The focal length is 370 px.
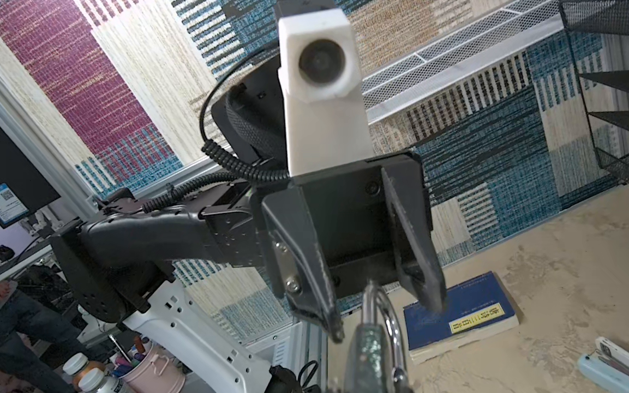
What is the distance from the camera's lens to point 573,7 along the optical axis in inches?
19.78

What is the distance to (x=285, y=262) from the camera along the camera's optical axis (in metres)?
0.199

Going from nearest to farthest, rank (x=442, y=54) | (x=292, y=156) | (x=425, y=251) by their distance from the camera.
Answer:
(x=425, y=251), (x=292, y=156), (x=442, y=54)

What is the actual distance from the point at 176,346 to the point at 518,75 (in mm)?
705

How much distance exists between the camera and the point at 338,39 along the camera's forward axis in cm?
16.4

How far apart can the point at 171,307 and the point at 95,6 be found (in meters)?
0.487

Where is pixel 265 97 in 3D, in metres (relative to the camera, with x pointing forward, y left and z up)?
(0.263, 0.032, 0.063)

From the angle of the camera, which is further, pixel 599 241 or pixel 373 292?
pixel 599 241

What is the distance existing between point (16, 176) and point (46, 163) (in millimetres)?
162

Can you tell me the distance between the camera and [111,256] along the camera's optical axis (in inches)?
16.52

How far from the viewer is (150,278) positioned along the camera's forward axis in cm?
46.7

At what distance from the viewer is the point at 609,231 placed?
1.937 ft

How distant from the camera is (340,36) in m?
0.163

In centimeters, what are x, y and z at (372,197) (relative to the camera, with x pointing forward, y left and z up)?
(20.5, -3.4, -0.1)

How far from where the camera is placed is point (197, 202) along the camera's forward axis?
1.212 ft

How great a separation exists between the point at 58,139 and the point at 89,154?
0.175 feet

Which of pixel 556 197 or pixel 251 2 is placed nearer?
pixel 251 2

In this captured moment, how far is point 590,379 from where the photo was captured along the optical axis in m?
0.423

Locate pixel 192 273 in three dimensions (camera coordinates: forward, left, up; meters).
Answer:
(0.861, 0.262, -0.161)

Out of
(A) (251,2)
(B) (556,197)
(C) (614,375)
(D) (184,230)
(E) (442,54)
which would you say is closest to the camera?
(D) (184,230)

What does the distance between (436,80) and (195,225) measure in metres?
0.434

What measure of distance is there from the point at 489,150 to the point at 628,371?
1.424 feet
